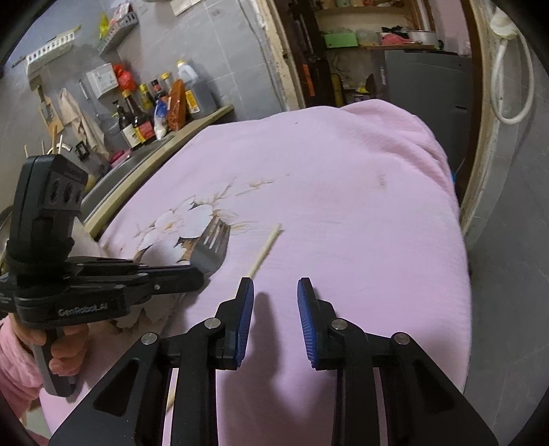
[request] To get to the fork at 208,254, what vertical direction in the photo does the pink cloth at 355,182 need to move in?
[reply] Down.
[request] Which way across the photo must the pink cloth at 355,182 be dragged so that it reaches the fork at 208,254? Answer right or left.
[reply] Left.
[request] Does the fork at 208,254 measure more than 1 cm in width? (Y/N)
[reply] Y.
